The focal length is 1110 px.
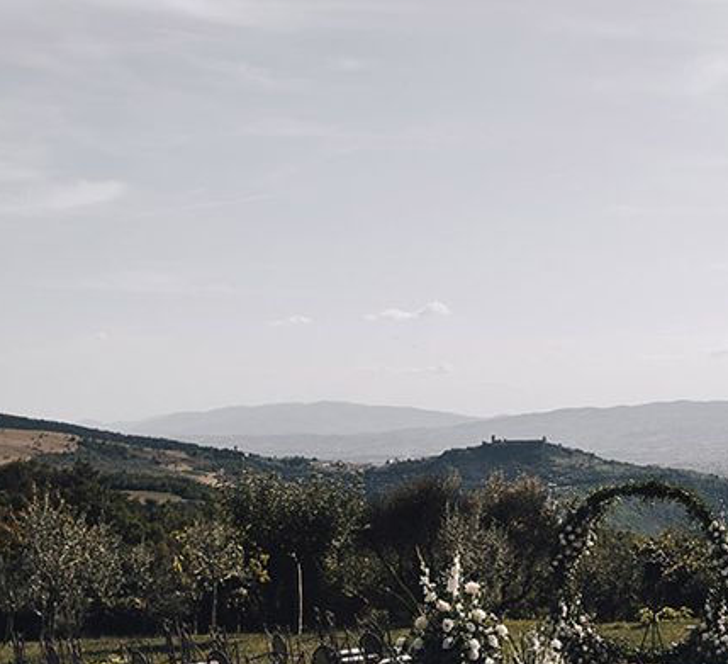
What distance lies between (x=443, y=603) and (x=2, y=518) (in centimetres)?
2420

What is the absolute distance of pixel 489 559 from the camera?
2486 cm

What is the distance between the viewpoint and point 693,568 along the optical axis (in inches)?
1029

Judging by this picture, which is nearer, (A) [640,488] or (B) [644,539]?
(A) [640,488]

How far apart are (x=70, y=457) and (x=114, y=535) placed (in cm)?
5196

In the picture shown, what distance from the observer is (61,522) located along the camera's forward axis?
25666mm

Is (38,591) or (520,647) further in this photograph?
(38,591)

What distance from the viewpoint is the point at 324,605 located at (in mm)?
27346

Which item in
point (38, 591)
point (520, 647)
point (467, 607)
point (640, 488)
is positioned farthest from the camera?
point (38, 591)

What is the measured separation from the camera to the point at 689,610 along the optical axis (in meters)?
26.3

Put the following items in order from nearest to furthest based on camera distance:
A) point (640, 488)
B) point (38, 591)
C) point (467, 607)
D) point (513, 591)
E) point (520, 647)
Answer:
point (467, 607) → point (520, 647) → point (640, 488) → point (38, 591) → point (513, 591)

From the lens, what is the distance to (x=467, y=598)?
11.5 meters

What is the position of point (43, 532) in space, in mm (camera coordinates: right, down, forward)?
(-6695, 4216, 23688)

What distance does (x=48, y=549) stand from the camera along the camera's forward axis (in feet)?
77.3

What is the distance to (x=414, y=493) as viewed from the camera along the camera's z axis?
33856 mm

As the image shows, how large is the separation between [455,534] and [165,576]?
6539 mm

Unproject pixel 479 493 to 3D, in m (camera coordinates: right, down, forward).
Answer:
(3.59, 5.03, 34.37)

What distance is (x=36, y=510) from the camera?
82.6 feet

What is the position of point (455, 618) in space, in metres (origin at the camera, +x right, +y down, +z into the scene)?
(0.93, 2.91, 11.20)

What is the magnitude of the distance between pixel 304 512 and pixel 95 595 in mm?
5143

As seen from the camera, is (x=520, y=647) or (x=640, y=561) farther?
(x=640, y=561)

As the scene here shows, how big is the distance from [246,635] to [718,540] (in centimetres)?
1170

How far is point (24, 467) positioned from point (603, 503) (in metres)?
35.1
